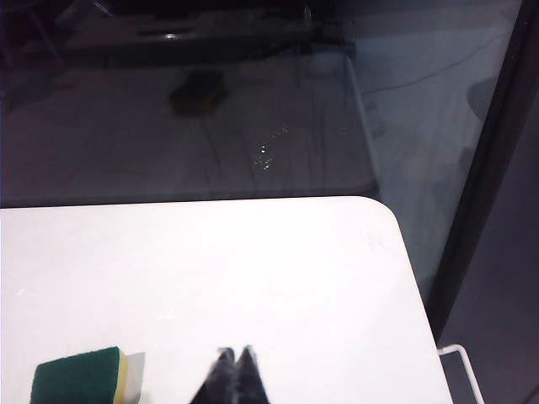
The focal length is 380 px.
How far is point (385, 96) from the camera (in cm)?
42.8
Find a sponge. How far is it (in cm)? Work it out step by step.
Position in the image: (90, 378)
Endpoints: (34, 375), (125, 375)
Apparent span = 125 - 34 = 91 px
Physical span ~ 7.4 cm
Distance from the camera = focal length * physical span / apparent span = 380 * 7.4 / 91 = 30.9 cm
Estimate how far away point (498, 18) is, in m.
0.381
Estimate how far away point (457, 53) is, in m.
0.404
